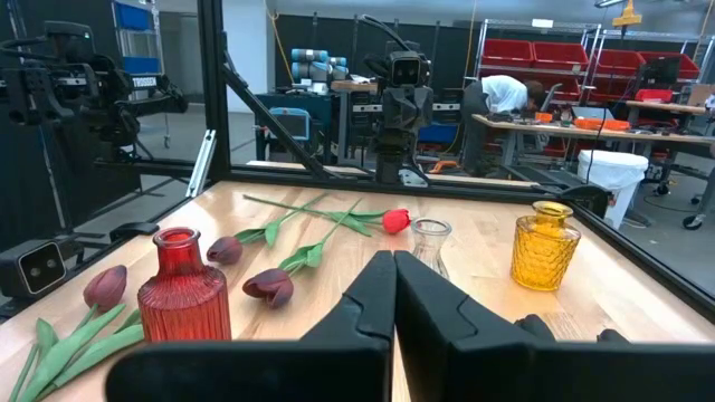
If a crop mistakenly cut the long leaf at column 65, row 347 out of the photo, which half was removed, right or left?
left

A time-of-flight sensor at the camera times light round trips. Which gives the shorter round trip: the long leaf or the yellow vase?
the long leaf

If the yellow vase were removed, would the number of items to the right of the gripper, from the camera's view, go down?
yes

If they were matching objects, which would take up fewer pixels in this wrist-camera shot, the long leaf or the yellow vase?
the yellow vase

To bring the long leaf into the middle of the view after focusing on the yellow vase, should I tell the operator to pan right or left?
left

